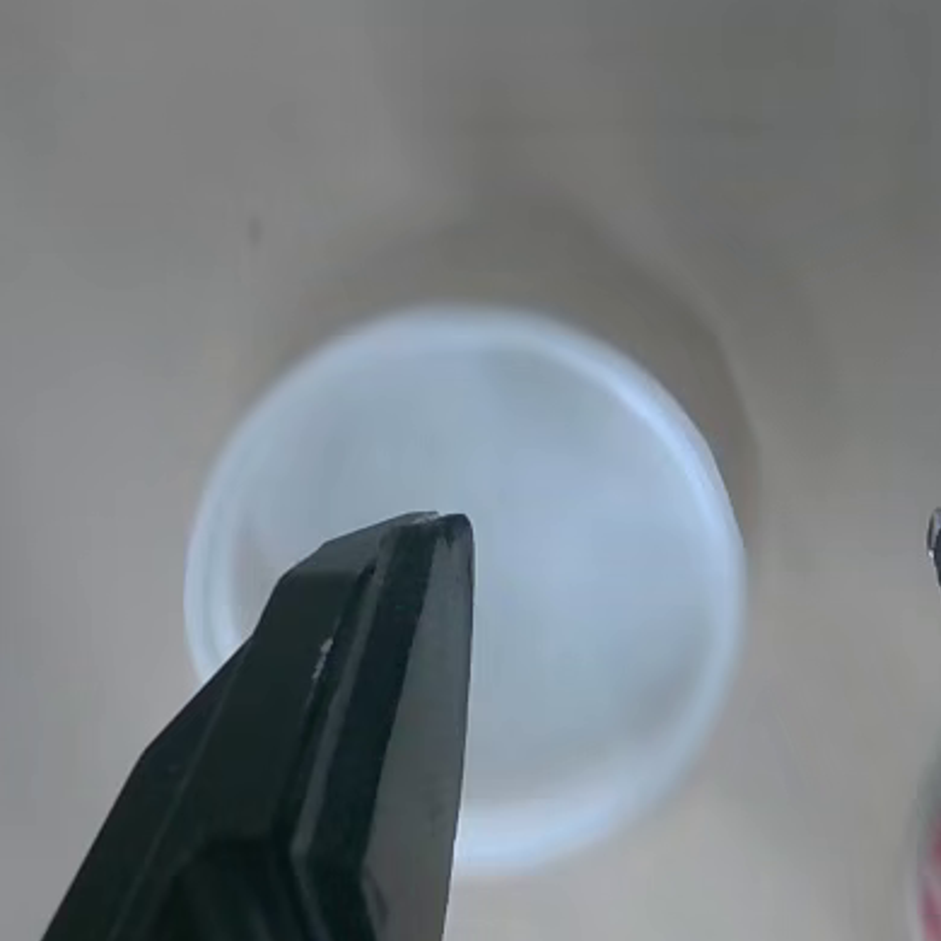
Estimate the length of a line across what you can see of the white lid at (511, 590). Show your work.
True size ≈ 6.7 cm
Edge pixels: (261, 401), (706, 737)
Apparent size = √((706 - 261)² + (737 - 401)²) = 558 px
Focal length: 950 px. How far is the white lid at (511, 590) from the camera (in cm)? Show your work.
Depth = focal length × true size / apparent size = 950 × 6.7 / 558 = 11.4 cm
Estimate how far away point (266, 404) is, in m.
0.12
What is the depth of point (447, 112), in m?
0.11
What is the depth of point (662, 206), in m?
0.12
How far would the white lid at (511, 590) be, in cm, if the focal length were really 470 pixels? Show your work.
Depth = focal length × true size / apparent size = 470 × 6.7 / 558 = 5.6 cm
